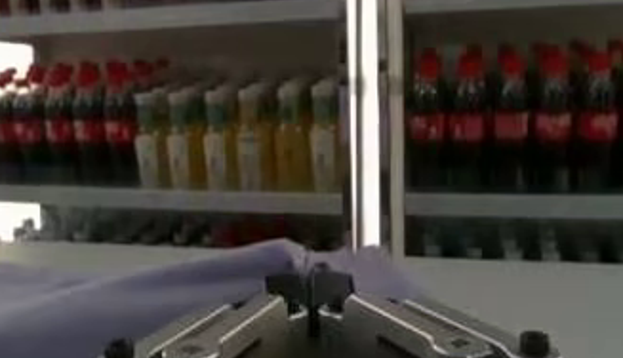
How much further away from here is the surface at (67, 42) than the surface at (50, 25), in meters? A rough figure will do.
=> ~0.3m
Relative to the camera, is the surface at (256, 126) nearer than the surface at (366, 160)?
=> no
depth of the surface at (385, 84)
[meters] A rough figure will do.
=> ~1.1m
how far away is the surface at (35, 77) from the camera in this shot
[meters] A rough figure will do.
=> ~1.4m
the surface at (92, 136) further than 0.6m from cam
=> yes
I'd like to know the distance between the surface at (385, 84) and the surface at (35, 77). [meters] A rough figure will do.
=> ~0.8m
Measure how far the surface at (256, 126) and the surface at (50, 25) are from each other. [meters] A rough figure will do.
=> ~0.5m
